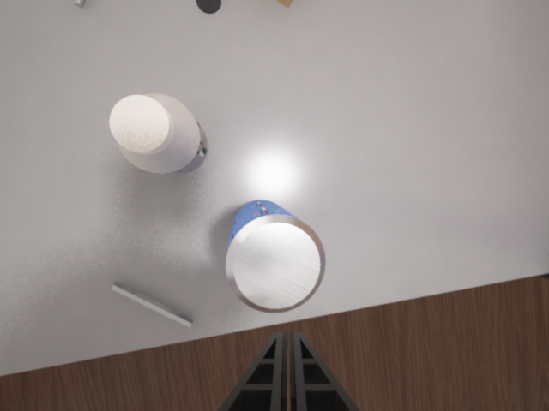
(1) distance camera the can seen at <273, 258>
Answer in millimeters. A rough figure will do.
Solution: Estimated at 157 mm.
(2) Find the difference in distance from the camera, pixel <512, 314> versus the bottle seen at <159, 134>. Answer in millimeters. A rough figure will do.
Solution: Looks like 1088 mm.
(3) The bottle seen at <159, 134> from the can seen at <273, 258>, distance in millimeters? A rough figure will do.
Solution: About 90 mm.
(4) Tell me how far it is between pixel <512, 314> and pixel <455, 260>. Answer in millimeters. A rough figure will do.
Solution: It's about 1304 mm.
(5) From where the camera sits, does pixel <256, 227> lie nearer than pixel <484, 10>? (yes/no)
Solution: Yes
